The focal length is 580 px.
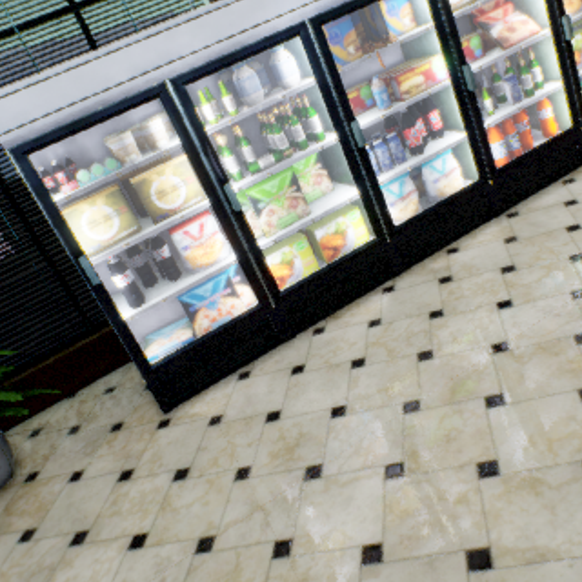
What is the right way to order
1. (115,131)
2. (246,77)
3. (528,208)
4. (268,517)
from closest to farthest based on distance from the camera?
(268,517) → (246,77) → (115,131) → (528,208)

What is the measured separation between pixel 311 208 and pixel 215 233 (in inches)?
30.5

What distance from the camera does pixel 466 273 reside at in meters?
4.15

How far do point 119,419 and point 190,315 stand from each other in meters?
0.96

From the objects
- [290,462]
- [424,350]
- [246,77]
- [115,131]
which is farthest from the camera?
[115,131]

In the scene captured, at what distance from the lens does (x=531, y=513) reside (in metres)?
2.34

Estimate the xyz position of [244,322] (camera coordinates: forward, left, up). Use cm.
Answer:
(417, 33, -21)

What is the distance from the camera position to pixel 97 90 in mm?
3407

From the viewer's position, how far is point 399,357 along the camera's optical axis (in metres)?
3.61

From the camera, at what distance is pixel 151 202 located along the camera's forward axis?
12.7ft

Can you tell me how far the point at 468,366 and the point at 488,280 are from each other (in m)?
0.91

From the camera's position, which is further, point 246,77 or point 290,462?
point 246,77

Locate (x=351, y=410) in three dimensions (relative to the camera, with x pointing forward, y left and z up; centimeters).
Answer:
(336, -35, -66)

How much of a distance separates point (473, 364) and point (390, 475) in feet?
2.78

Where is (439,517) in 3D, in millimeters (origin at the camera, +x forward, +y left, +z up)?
(2508, -627, -945)

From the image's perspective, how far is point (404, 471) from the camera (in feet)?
9.19

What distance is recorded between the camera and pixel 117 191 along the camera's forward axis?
3823 millimetres

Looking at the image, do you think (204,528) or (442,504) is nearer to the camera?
(442,504)

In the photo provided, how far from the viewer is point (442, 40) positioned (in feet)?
13.6

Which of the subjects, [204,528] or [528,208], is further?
[528,208]

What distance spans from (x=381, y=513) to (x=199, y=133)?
2471 millimetres

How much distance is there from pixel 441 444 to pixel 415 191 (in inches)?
92.5

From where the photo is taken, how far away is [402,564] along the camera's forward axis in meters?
2.39
